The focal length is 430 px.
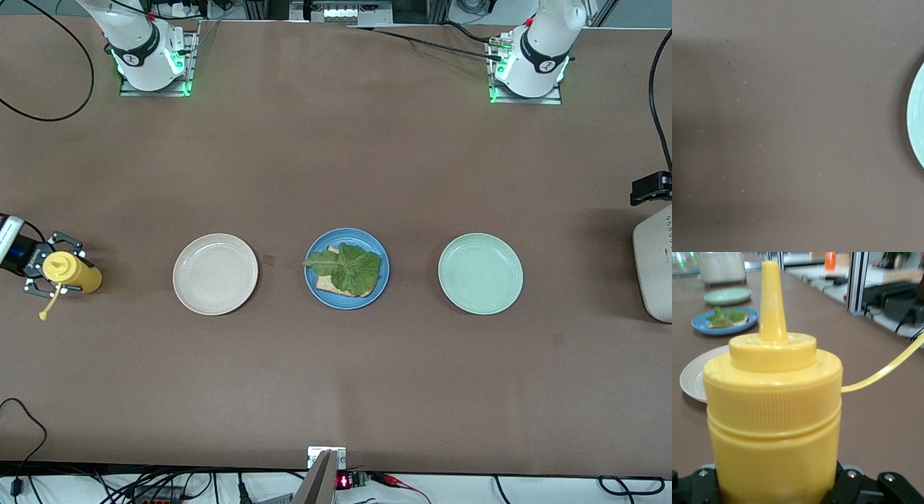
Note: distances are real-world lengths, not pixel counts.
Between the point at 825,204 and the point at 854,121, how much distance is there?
4.16 inches

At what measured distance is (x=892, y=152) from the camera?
500mm

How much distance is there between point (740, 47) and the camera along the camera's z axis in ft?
1.61

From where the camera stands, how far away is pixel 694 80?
49.9 cm

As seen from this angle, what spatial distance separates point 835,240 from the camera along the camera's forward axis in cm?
52.3

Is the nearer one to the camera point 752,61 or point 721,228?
point 752,61

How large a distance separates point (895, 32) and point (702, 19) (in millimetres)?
209

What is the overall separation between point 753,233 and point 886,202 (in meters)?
0.17

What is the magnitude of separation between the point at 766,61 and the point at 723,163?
128 mm

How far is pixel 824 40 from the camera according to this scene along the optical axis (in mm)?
484

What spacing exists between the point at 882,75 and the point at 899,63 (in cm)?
2.2

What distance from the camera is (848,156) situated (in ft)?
1.65

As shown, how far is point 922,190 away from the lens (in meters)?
0.51

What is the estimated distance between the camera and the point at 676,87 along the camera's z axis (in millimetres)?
501

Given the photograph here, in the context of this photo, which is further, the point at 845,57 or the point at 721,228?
the point at 721,228

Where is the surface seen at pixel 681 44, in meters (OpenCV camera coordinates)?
(-0.126, -0.088, 0.493)

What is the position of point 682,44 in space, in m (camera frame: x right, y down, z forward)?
(-0.125, -0.088, 0.492)

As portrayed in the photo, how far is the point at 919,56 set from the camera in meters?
0.48

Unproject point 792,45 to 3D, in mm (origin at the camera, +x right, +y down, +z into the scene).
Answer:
(-5, -87, 486)

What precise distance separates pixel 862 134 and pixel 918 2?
0.15m
